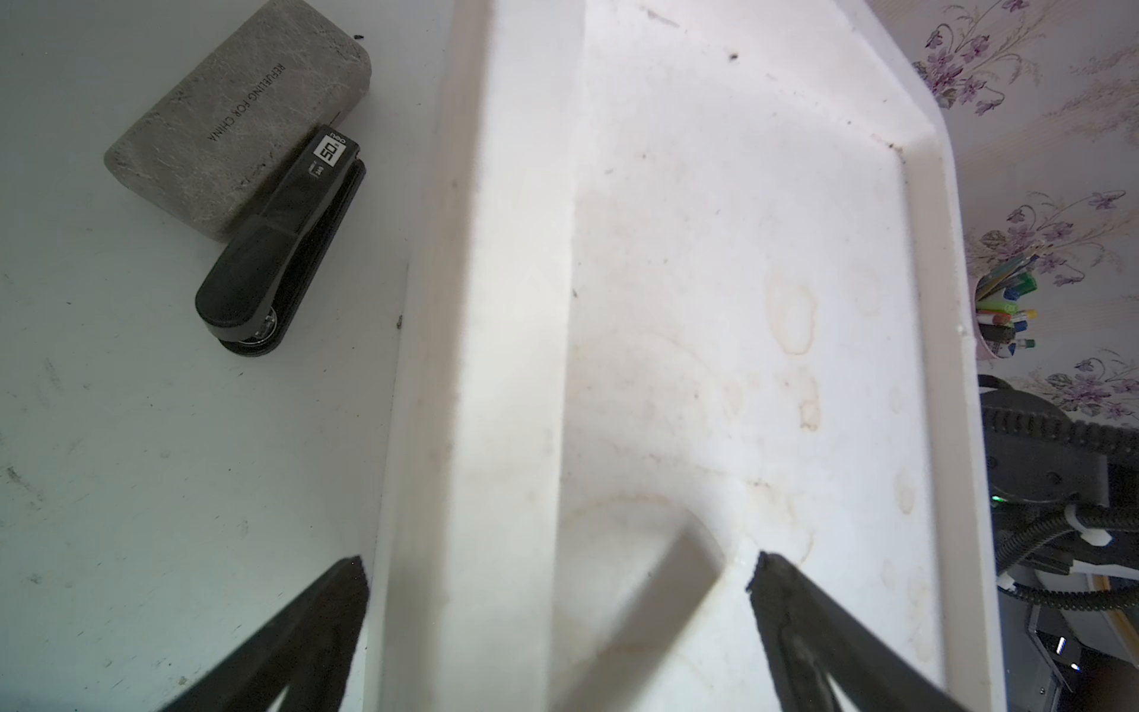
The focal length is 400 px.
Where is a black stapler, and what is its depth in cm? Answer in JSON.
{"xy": [255, 285], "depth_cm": 22.4}
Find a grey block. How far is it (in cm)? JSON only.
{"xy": [203, 156], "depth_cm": 24.1}
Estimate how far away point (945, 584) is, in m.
0.141
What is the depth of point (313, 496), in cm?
27.1
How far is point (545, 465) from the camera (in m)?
0.077
